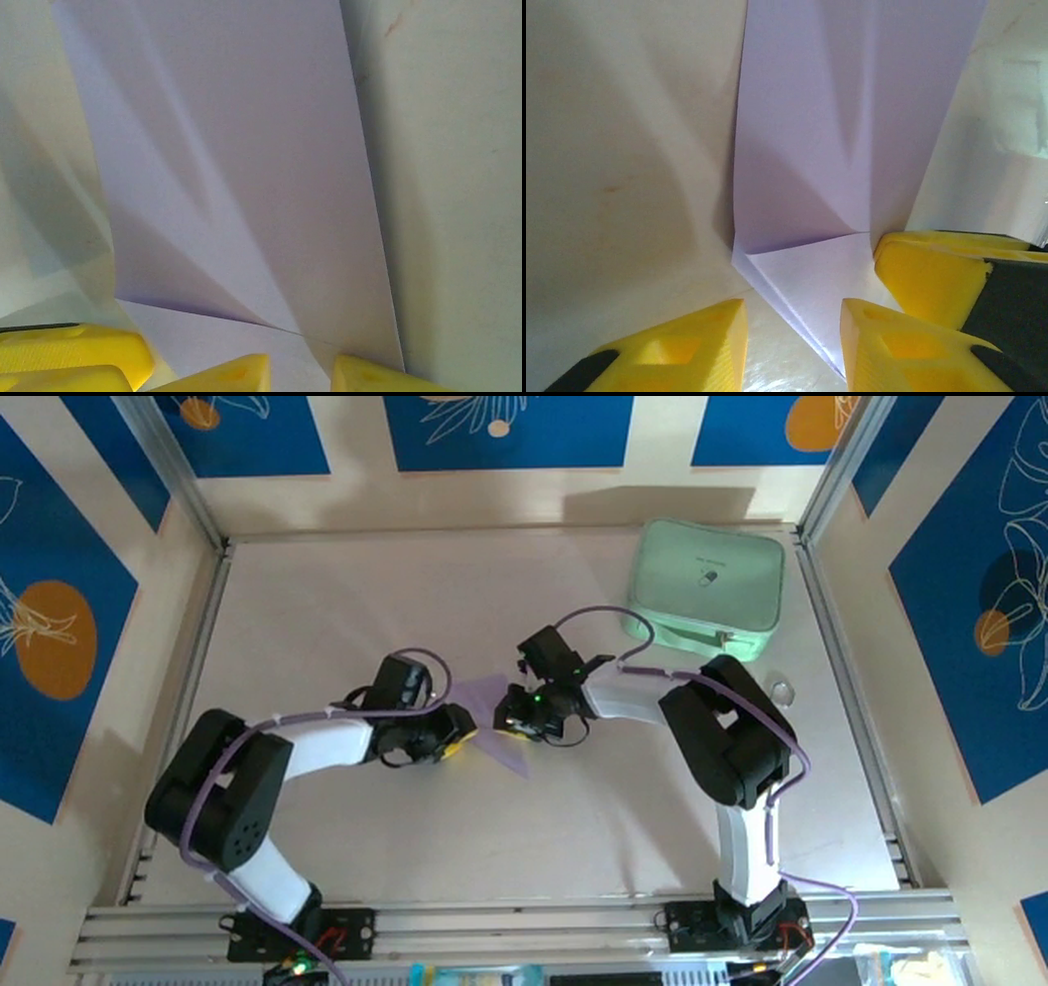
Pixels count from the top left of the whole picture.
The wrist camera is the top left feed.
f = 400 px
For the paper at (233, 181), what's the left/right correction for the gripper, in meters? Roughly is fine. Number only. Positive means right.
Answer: -0.02
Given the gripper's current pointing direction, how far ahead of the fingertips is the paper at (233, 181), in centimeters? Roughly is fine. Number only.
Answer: 2
